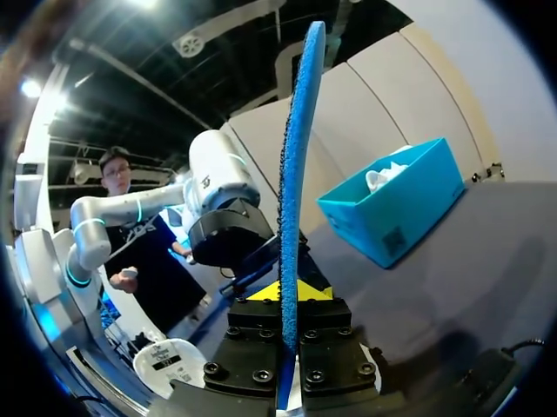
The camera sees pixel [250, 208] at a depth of 24.0 cm.
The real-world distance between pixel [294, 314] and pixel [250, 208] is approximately 18.5 cm.
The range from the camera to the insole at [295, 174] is 6.8 cm.
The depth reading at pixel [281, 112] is 169.3 cm.
